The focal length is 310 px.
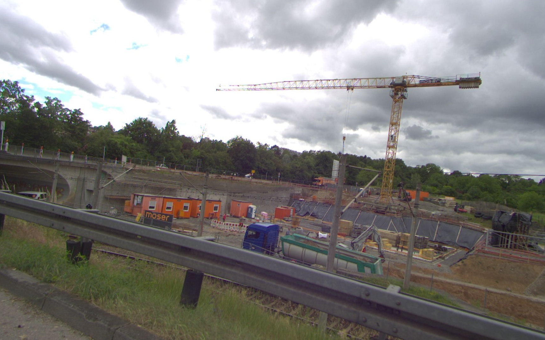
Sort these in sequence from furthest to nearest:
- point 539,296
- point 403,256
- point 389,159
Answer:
point 389,159 > point 403,256 > point 539,296

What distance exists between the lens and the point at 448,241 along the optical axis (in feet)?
181

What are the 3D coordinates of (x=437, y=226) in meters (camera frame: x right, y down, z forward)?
(31.67, 10.49, 58.38)

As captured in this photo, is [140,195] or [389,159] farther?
[389,159]

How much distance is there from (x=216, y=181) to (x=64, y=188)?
2711 centimetres

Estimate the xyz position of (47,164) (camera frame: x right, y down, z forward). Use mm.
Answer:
(-27243, -531, 38741)

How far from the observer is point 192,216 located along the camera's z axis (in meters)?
48.7

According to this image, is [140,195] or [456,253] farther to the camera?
[456,253]

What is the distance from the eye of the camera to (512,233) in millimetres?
40490

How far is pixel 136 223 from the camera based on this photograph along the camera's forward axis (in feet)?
119

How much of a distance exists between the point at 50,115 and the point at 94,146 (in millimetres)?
8526

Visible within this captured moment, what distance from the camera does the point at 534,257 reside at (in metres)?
35.3

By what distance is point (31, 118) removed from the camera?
5249 cm

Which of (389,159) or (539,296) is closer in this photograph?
(539,296)

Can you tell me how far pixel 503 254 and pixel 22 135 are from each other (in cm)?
6922

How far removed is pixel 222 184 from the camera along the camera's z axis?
63.8 m

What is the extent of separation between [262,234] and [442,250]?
116 feet

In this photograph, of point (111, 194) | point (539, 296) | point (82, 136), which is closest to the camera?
point (539, 296)

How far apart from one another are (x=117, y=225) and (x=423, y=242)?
4307 centimetres

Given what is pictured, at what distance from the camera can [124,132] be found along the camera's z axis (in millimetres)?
72892

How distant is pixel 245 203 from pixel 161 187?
15.3m

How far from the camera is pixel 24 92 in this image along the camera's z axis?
168 feet

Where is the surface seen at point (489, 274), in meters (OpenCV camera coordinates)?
(23.37, 10.82, 32.54)
